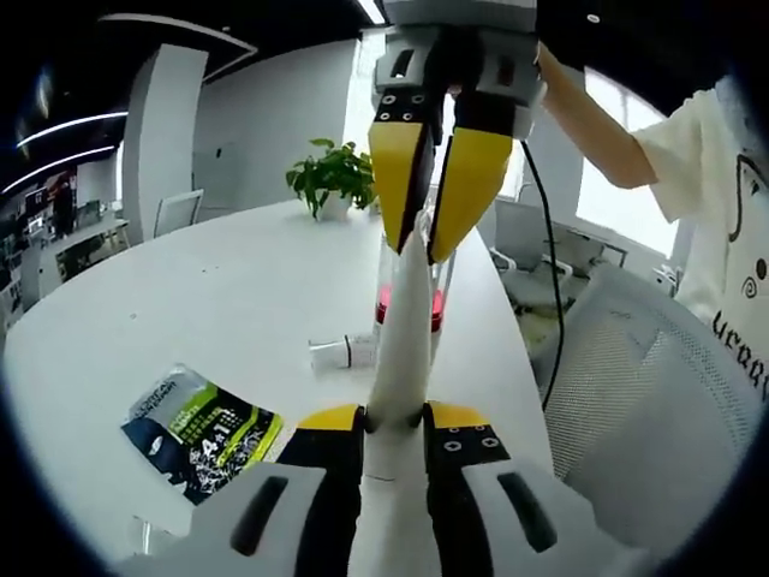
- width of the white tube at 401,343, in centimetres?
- 1.6 centimetres
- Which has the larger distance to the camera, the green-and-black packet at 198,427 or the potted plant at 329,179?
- The potted plant
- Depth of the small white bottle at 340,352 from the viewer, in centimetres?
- 25.1 centimetres
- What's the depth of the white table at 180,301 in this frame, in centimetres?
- 32.5 centimetres
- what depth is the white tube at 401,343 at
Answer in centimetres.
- 8.1 centimetres
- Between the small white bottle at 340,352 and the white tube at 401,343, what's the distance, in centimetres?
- 18.5 centimetres
